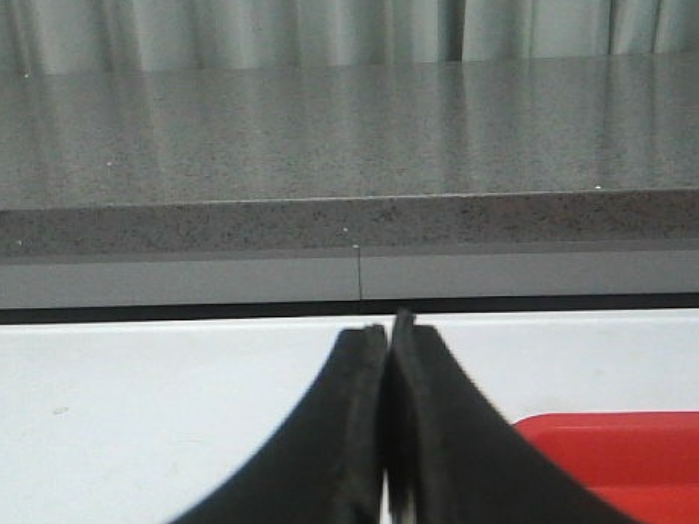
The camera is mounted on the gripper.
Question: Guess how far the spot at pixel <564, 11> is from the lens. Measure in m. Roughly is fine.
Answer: 1.05 metres

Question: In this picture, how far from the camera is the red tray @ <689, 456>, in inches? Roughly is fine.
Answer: 15 inches

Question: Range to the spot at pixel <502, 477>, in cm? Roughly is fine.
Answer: 8 centimetres

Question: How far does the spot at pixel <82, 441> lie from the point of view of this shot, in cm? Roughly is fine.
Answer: 46 centimetres

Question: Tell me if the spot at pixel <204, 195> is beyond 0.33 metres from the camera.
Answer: yep

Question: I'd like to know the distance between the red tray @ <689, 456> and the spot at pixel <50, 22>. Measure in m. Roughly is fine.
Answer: 1.06 metres

